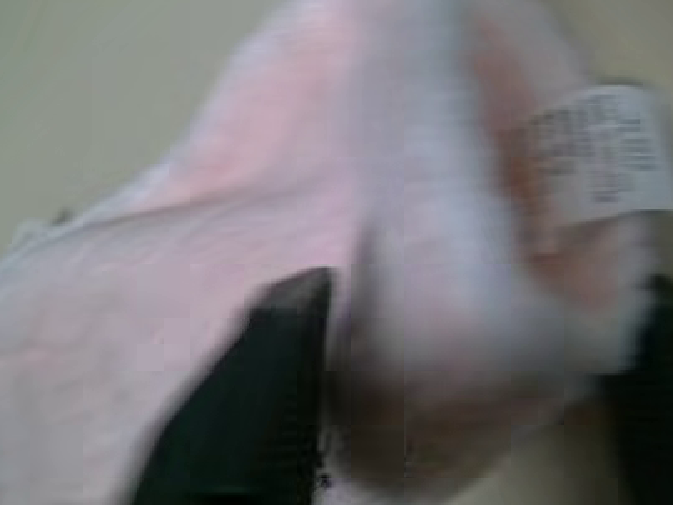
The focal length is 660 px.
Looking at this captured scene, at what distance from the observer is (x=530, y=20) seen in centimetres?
9.9

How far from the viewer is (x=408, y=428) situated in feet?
0.27

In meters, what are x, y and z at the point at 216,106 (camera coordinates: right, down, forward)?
(-0.026, -0.032, 0.148)

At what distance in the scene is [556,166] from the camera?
0.285 feet

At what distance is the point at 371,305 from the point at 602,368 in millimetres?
30

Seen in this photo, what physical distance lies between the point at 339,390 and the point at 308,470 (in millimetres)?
12

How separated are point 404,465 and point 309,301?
0.081ft

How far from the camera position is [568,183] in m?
0.09

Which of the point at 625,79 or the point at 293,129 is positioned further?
the point at 293,129

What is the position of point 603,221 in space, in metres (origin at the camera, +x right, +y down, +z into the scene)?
(0.034, -0.004, 0.081)

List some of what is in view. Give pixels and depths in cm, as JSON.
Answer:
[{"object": "white label", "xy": [605, 163], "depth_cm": 8.4}]

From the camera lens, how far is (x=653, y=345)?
0.238 feet

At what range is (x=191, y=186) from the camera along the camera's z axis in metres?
0.15

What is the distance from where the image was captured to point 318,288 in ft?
0.28

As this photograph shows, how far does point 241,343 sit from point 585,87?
60 millimetres

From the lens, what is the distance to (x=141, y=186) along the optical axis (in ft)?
0.54

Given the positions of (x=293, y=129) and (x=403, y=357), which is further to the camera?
(x=293, y=129)

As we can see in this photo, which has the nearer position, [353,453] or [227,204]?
[353,453]
